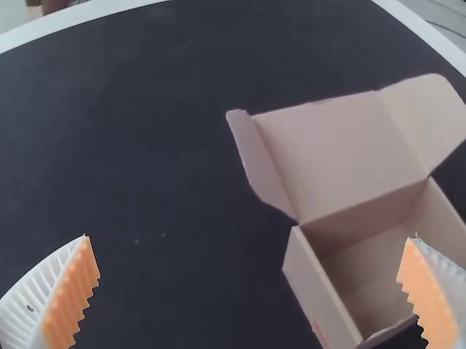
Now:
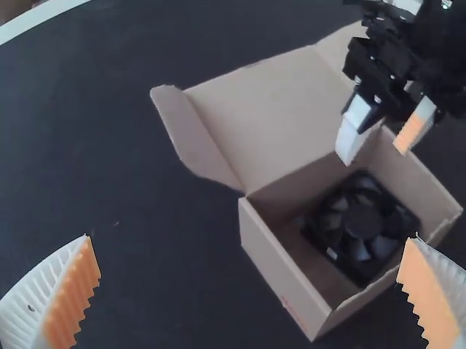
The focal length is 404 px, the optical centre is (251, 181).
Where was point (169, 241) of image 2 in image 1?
[213, 257]
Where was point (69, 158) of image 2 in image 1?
[119, 160]
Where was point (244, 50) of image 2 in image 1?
[301, 81]
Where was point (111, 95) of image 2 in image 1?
[168, 105]
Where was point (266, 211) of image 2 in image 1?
[313, 241]
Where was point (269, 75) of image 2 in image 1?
[332, 113]
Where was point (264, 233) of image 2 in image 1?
[313, 262]
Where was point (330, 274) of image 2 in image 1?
[361, 307]
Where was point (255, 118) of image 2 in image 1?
[315, 153]
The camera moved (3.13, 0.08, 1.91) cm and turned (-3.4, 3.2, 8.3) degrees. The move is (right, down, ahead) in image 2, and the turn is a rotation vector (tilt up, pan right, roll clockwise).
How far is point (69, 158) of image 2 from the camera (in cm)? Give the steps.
Same point in image 1: (119, 160)
Lens distortion: too large to triangulate
Estimated depth ≈ 48.3 cm
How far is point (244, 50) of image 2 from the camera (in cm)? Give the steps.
Same point in image 1: (301, 81)
Lens distortion: too large to triangulate
Estimated depth ≈ 61.4 cm
